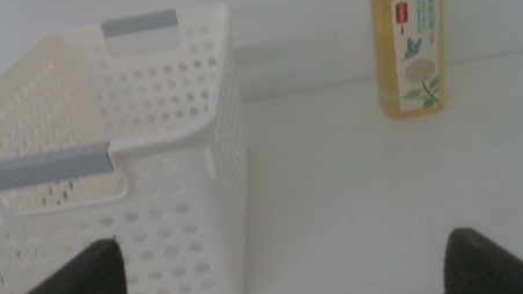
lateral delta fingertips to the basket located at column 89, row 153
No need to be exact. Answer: Best guess: 93 mm left.
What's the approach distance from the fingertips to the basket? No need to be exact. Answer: Approximately 142 mm.
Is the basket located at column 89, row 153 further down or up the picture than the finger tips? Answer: In the picture, the basket located at column 89, row 153 appears further up.
